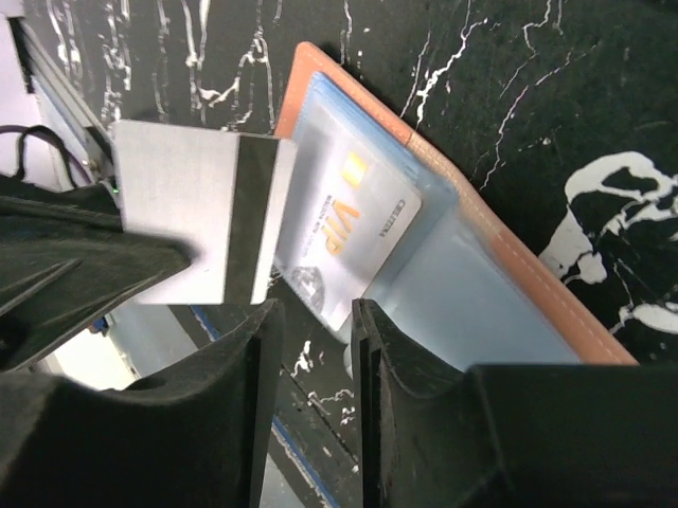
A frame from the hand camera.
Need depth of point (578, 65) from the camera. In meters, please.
0.097

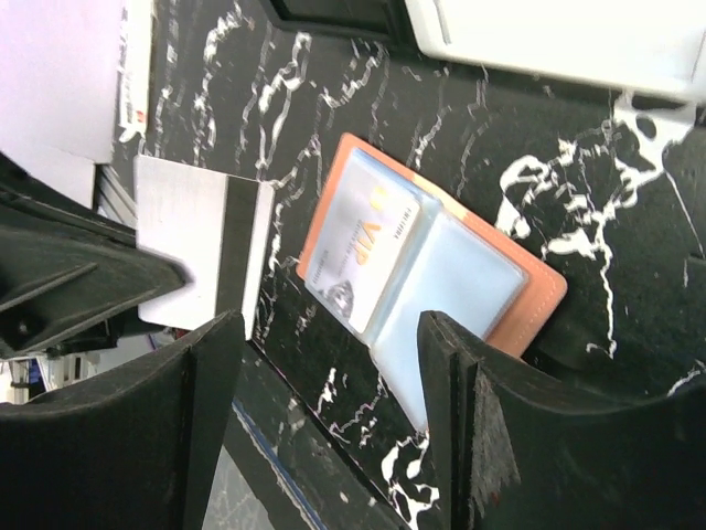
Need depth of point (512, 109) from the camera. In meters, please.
0.194

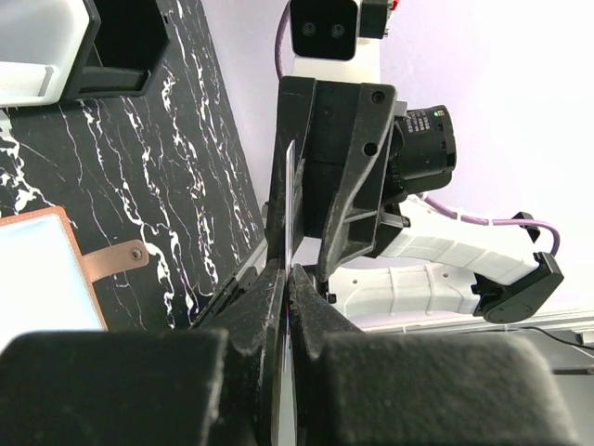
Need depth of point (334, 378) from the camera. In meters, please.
0.032

